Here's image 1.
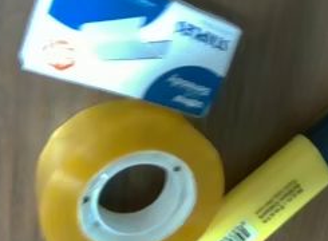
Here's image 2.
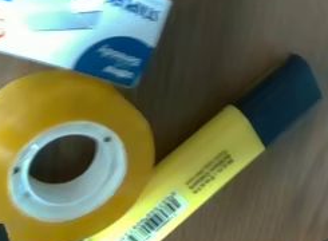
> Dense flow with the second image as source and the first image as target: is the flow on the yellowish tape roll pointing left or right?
right
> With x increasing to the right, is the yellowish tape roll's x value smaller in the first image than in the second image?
no
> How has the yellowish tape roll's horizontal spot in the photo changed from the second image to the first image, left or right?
right
